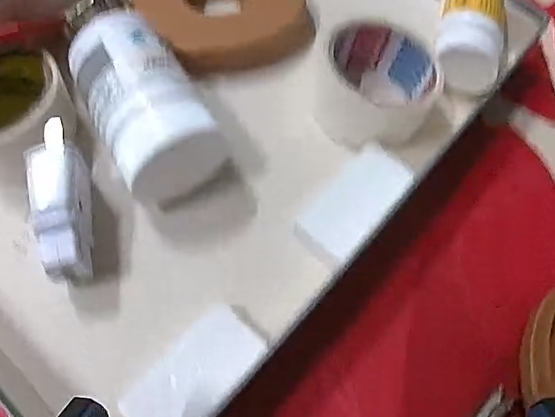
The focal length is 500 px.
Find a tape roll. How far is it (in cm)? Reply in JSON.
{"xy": [379, 81], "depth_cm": 21.5}
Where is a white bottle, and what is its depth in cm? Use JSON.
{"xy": [147, 113], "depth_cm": 14.8}
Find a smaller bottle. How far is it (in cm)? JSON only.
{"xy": [473, 15], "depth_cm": 20.2}
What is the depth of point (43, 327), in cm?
15.6
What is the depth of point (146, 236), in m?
0.174
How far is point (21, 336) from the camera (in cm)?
15.3
